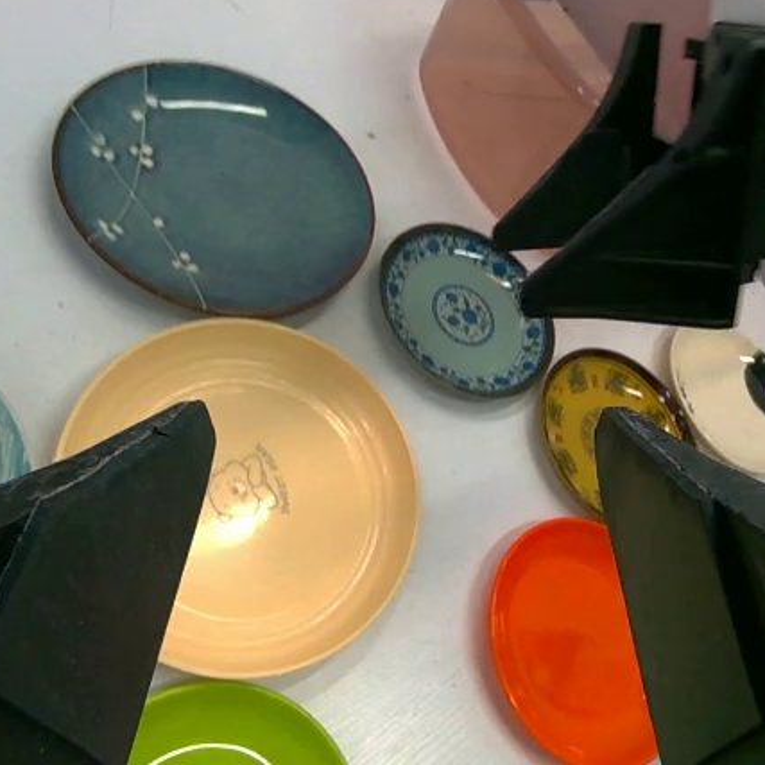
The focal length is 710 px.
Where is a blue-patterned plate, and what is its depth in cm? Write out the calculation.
Location: (448, 285)
Edges: (421, 226), (506, 395)
Apparent size = √((506 − 421)² + (395 − 226)²) = 189 px
Actual size ≈ 14.6 cm
Distance = focal length × actual size ÷ apparent size = 710 × 14.6 ÷ 189 = 54.8 cm
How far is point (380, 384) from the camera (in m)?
0.48
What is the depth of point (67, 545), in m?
0.09
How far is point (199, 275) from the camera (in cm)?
44.1
